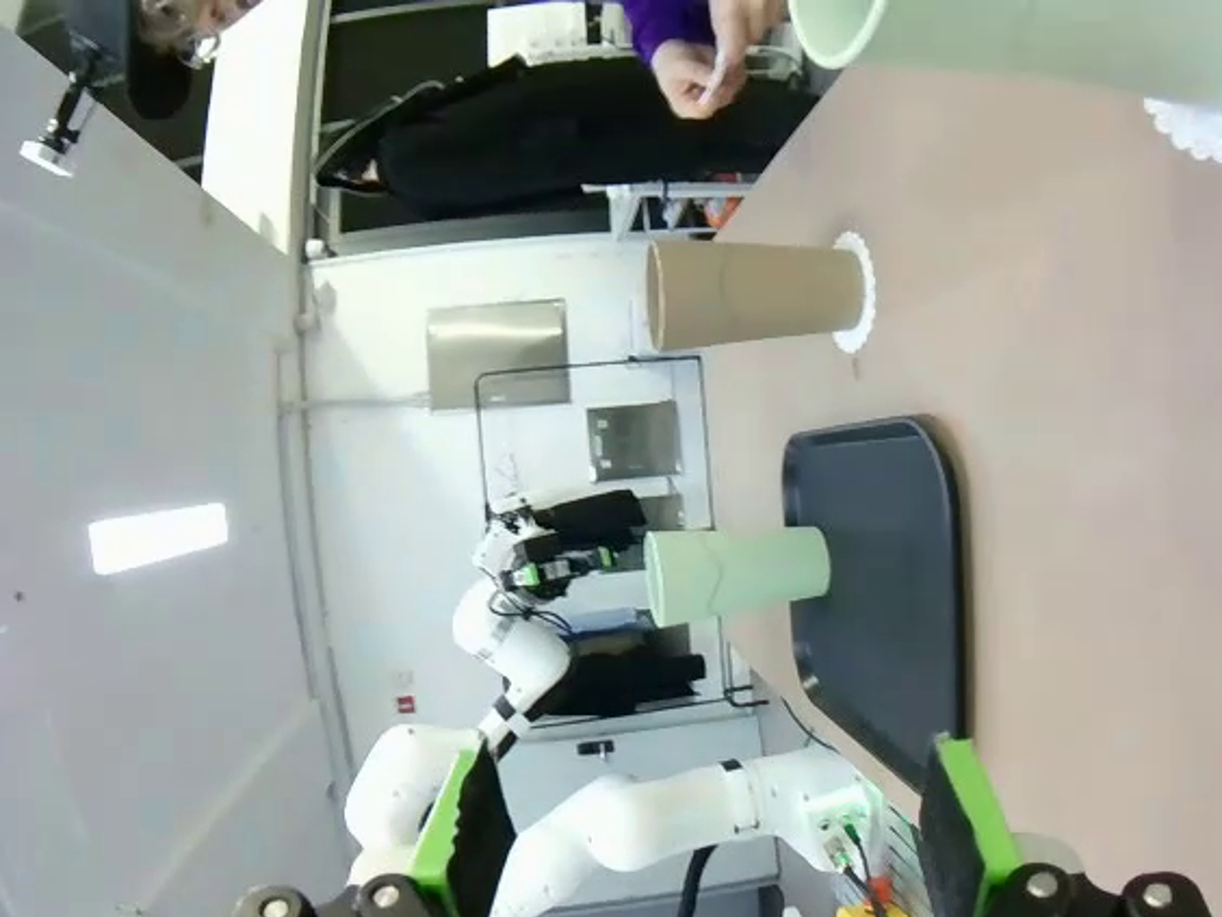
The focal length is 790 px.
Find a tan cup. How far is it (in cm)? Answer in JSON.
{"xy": [716, 293], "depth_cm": 54.2}
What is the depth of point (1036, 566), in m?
0.391
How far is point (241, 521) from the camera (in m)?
3.148
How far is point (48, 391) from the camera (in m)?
1.695
